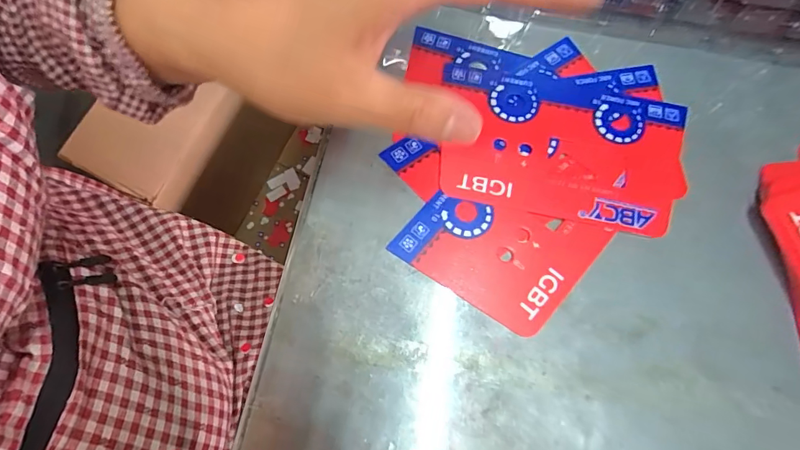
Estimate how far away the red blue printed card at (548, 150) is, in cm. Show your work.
Opposite edges: (442, 145), (684, 195)
Physical size ~ 14.1 cm
Size in pixels = sqrt((684 - 442)**2 + (195 - 145)**2) = 247 px
Focal length ~ 450 px
Distance = focal length * physical size / size in pixels = 450 * 14.1 / 247 = 25.7 cm
